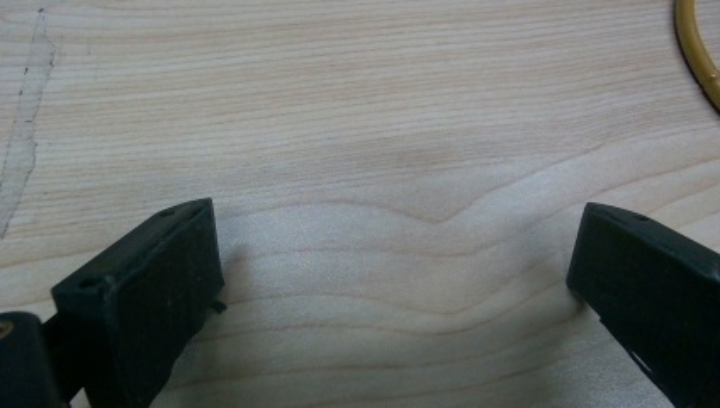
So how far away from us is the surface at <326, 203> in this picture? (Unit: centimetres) 13.1 cm
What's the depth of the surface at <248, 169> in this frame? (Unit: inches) 5.3 in
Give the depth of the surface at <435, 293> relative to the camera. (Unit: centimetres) 12.4 cm
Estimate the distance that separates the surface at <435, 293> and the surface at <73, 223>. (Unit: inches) 4.9 in
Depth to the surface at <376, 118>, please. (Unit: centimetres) 14.4 cm
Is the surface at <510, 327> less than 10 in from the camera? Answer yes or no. yes
